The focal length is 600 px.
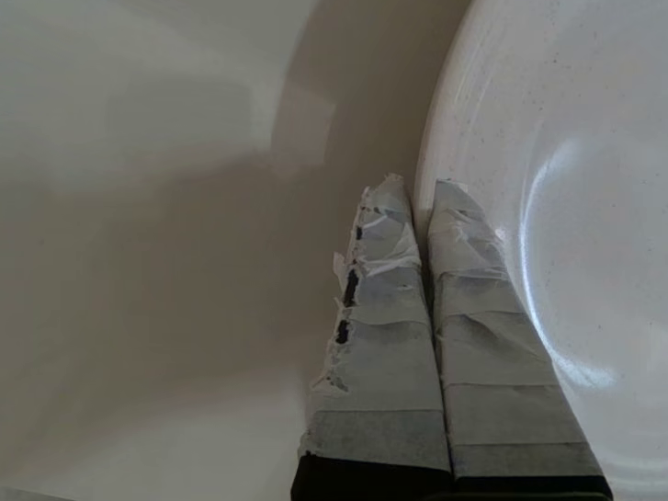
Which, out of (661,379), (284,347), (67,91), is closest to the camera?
(67,91)

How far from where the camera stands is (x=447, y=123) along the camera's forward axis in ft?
0.44

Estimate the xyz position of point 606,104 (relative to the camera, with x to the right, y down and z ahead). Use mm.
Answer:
(73, -39, 155)

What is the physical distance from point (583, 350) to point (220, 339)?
0.10 meters

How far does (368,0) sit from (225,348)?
0.09m

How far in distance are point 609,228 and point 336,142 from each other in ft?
0.27

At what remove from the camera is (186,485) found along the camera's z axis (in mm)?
152

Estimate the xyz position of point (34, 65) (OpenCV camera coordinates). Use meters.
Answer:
(-0.062, -0.038, 0.126)

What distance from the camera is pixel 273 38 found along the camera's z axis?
137 millimetres

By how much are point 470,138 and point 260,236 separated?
56mm

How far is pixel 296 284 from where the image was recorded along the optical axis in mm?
150

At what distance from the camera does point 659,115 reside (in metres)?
0.16

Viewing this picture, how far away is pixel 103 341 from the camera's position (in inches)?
5.53

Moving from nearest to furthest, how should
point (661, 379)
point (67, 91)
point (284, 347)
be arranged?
point (67, 91)
point (284, 347)
point (661, 379)

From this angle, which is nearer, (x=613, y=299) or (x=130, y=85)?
(x=130, y=85)

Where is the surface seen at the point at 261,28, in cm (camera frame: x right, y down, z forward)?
(-1.6, -5.1, 13.5)

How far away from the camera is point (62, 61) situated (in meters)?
0.13

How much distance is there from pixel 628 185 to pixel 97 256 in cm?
14.0

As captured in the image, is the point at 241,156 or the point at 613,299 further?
the point at 613,299

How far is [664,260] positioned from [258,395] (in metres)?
0.12

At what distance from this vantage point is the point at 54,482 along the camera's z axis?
14.4 centimetres

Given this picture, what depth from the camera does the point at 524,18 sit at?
14.0cm
